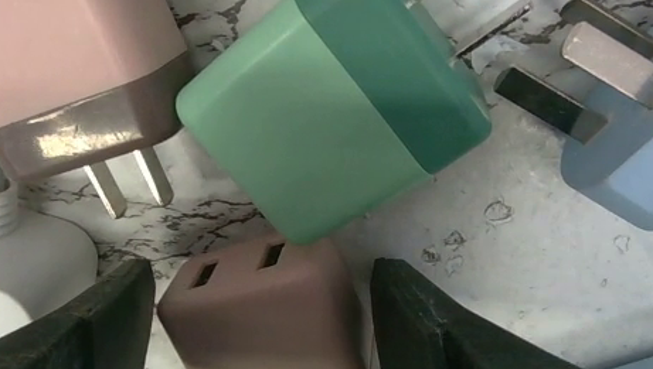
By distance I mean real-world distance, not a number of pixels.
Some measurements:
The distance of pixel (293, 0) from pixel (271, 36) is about 7 millimetres.
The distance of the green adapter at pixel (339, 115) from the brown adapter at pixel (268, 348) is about 53 millimetres.
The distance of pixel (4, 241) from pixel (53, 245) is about 11 millimetres.
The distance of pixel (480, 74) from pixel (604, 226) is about 46 millimetres.
